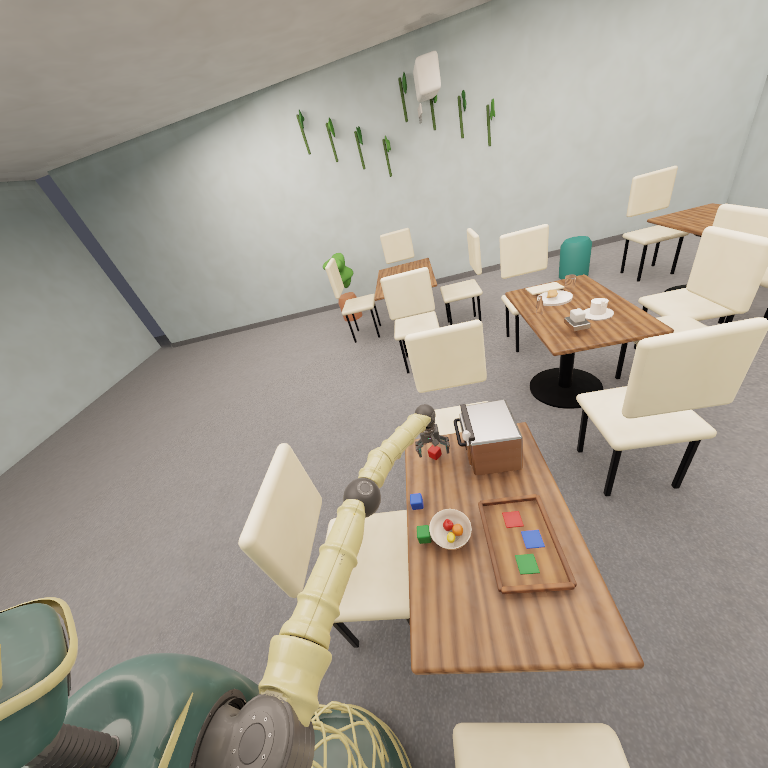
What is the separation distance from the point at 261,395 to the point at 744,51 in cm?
709.4

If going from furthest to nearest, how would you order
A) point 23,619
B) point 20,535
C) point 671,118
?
point 671,118 > point 20,535 > point 23,619

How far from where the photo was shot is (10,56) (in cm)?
203.8

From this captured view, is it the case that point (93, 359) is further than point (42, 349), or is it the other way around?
point (93, 359)

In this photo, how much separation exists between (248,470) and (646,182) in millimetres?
5164

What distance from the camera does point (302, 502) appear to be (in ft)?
4.32

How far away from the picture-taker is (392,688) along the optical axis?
1.42 metres

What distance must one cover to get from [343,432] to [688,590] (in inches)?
93.07

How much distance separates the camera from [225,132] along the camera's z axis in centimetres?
432.6

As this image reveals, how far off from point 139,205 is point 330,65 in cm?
350.5

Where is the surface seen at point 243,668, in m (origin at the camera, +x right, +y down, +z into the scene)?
(-0.729, 1.476, 1.625)

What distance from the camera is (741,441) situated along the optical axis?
191.4cm

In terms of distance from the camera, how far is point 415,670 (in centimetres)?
88.4

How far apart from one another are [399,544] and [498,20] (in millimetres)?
5574

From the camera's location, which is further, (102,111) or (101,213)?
(101,213)

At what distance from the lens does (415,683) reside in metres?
1.41

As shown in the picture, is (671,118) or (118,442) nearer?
(118,442)

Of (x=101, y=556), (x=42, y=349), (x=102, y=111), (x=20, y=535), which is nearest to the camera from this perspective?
(x=101, y=556)

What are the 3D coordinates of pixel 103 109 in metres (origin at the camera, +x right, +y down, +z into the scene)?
(-2.881, -2.819, 3.216)

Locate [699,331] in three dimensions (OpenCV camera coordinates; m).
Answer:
(1.212, -0.202, 1.203)

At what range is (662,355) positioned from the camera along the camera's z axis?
4.085 ft

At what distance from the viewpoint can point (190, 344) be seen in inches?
245.56

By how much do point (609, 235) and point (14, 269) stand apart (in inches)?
346.91
